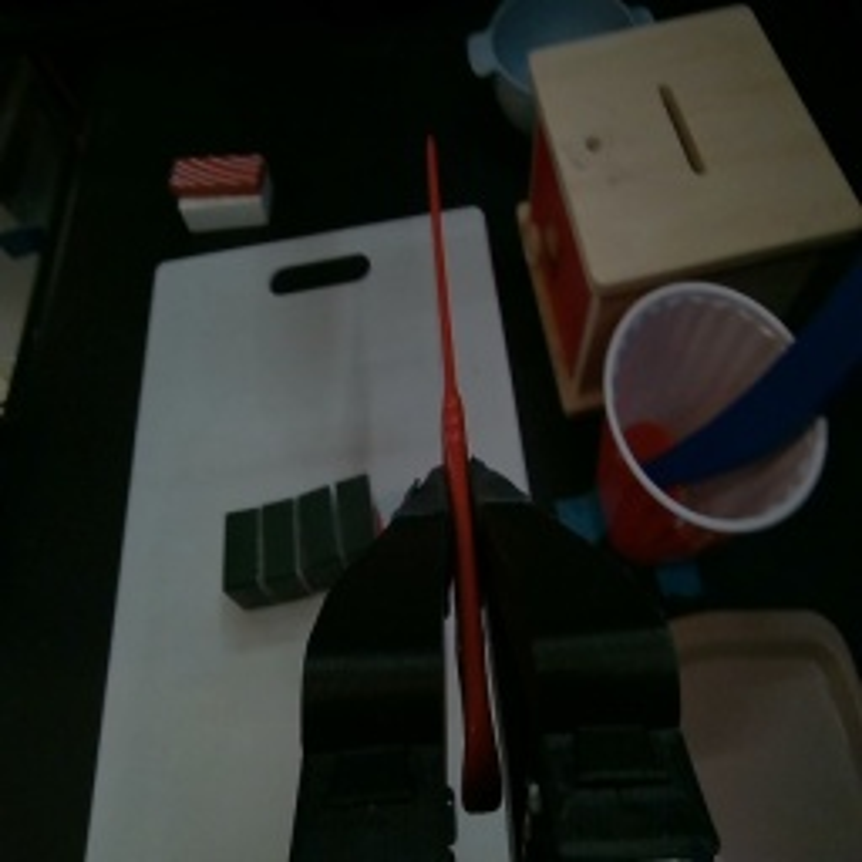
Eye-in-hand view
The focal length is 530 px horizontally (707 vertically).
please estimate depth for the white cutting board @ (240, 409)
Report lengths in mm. 407 mm
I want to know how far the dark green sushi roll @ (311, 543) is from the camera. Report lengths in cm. 32.3 cm
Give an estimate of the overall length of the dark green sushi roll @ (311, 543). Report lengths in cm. 9.3 cm
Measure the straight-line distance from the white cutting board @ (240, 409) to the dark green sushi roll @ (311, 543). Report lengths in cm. 13.0 cm
